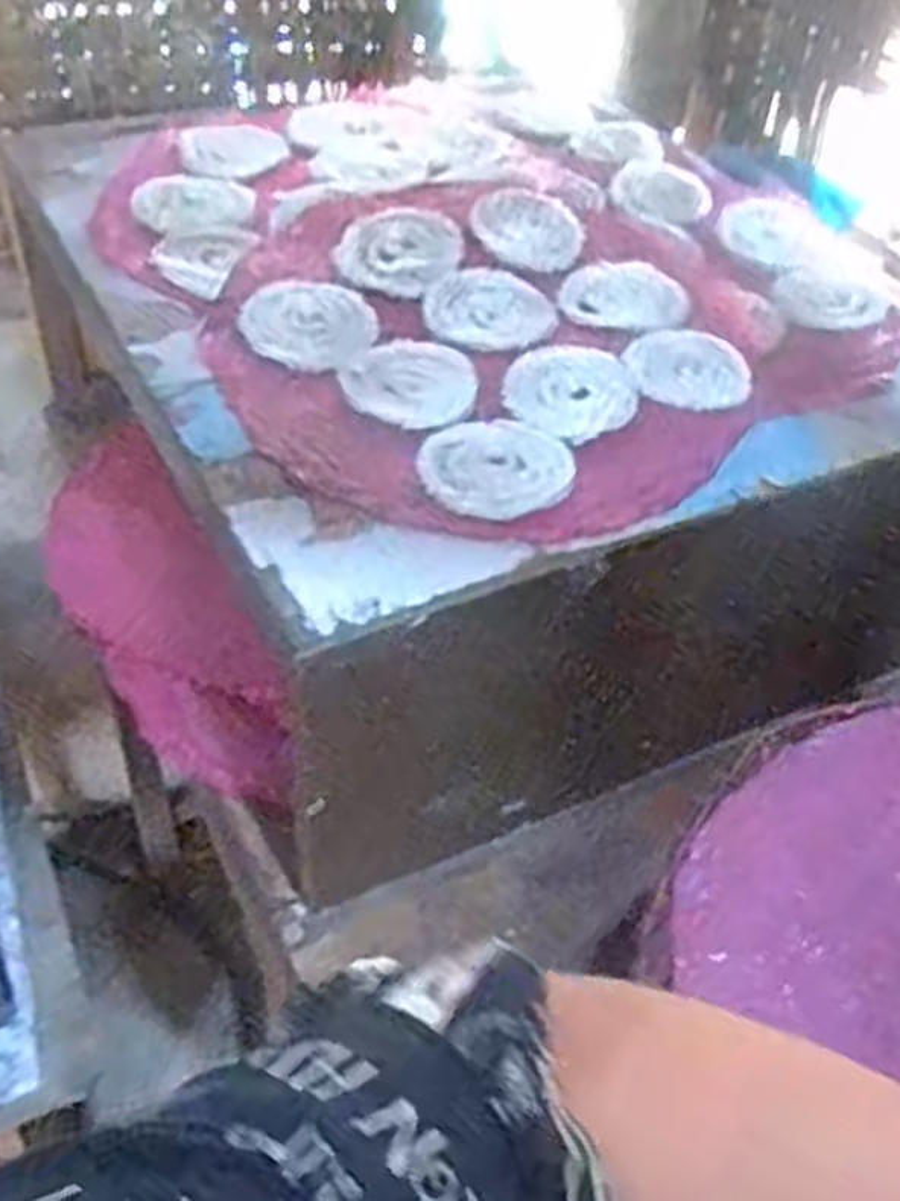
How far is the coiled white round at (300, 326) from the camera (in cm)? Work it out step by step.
Opposite edges: (236, 321), (379, 333)
True size ≈ 9.2 cm
Size in the image = √((379 - 236)² + (333 - 321)²) = 144 px
Focal length ≈ 1190 px
Distance = focal length × true size / size in the image = 1190 × 9.2 / 144 = 76.0 cm
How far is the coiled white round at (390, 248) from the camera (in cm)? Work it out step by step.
Opposite edges: (332, 251), (465, 251)
True size ≈ 9.2 cm
Size in the image = 465 - 332 = 133 px
Distance = focal length × true size / size in the image = 1190 × 9.2 / 133 = 82.3 cm
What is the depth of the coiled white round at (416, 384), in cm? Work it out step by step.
Opposite edges: (337, 375), (477, 392)
True size ≈ 8.7 cm
Size in the image = √((477 - 337)² + (392 - 375)²) = 141 px
Distance = focal length × true size / size in the image = 1190 × 8.7 / 141 = 73.4 cm
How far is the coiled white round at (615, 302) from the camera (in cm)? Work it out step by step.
Opposite edges: (559, 288), (690, 305)
True size ≈ 9.0 cm
Size in the image = √((690 - 559)² + (305 - 288)²) = 132 px
Distance = focal length × true size / size in the image = 1190 × 9.0 / 132 = 81.1 cm
